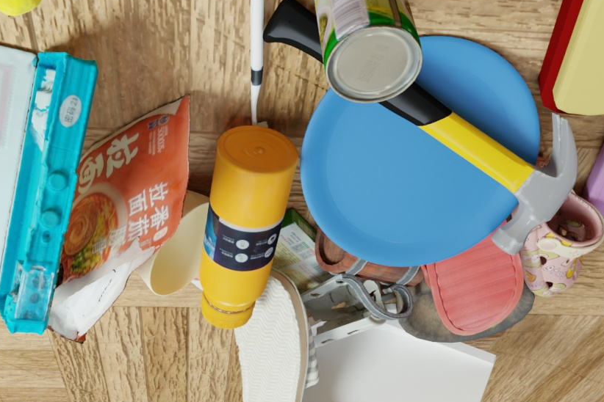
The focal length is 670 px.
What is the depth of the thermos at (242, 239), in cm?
69.6
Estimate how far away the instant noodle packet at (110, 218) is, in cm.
63.6
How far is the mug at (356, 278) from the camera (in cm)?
75.5
